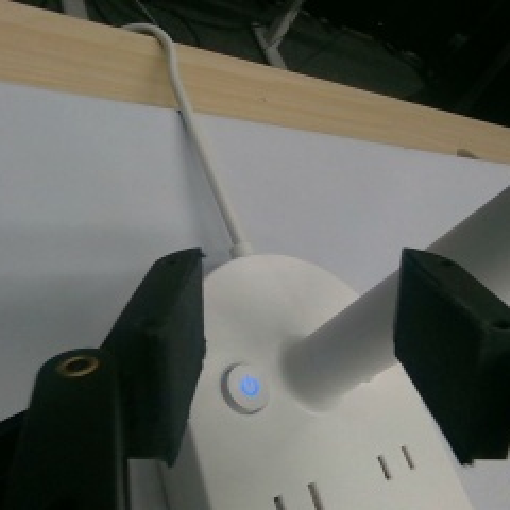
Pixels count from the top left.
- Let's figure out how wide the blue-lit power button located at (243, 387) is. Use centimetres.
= 1.6
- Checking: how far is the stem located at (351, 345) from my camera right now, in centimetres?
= 13.3
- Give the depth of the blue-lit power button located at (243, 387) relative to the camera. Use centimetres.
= 14.3
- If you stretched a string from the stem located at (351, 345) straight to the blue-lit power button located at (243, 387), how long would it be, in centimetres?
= 3.6
